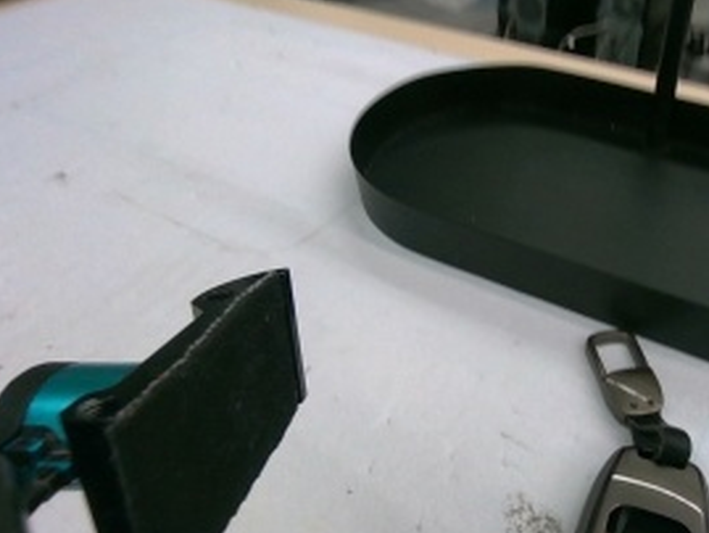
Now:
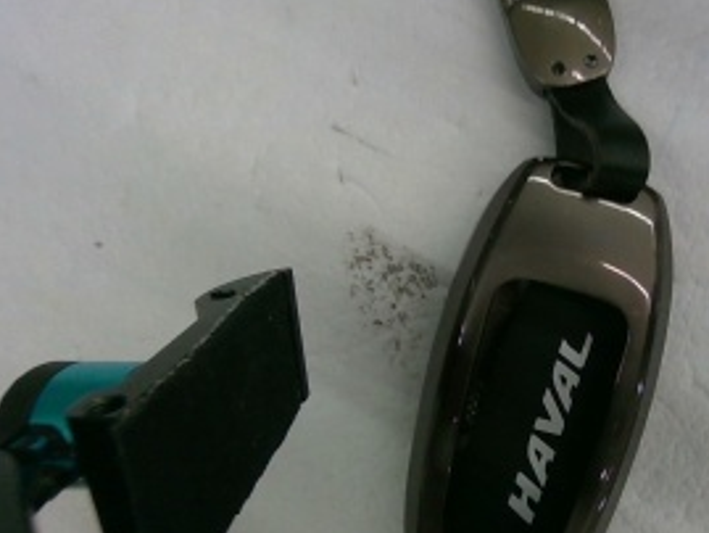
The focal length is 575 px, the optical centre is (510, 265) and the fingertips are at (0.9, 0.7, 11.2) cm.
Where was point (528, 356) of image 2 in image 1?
out of view
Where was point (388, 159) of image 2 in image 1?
[533, 454]
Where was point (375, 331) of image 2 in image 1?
out of view
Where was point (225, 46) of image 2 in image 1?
[444, 389]
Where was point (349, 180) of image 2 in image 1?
[509, 464]
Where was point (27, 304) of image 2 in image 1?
[293, 528]
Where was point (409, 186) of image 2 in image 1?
[546, 469]
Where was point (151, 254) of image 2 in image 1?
[381, 500]
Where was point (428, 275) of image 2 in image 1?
[557, 525]
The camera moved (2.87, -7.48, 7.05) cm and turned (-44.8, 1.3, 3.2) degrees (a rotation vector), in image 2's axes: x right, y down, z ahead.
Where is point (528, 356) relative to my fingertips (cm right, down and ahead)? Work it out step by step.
In image 1: out of view, so can't triangulate
Depth ~ 10.8 cm
Right of the camera = (x - centre x) * depth / focal length = (528 - 510) * 10.8 / 575 = 0.3 cm
Down from the camera = (y - centre y) * depth / focal length = (356 - 265) * 10.8 / 575 = 1.7 cm
Offset = (right, down, depth) - fingertips = (0.3, 1.7, 10.8) - (0.9, 0.7, 11.2) = (-0.6, 1.0, -0.4) cm
If I closed now, would that point be between the fingertips? yes
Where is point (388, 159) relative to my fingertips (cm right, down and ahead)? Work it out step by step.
In image 1: (533, 454)
Lens distortion: small
Corrected for the turn = (533, 454) rotated by (44.8, -1.3, -3.2) degrees = (518, -24)
Shift in y = -24 - 159 = -183 px
Pixels from centre = -24 - 265 = -289 px
Depth = (focal length * move down - pixels from centre * move ahead) / shift = (575 * (-7.48) - (-289) * 7.05) / (-183) = (-4301 - (-2037.45)) / (-183) = -2263.55 / (-183) = 12.4 cm
Right of the camera = (x - centre x) * depth / focal length = (388 - 510) * 12.4 / 575 = -2.6 cm
Down from the camera = (y - centre y) * depth / focal length = (159 - 265) * 12.4 / 575 = -2.3 cm
Offset = (right, down, depth) - fingertips = (-2.6, -2.3, 12.4) - (0.9, 0.7, 11.2) = (-3.5, -3.0, 1.2) cm
If I closed now, would that point be between the fingertips? no
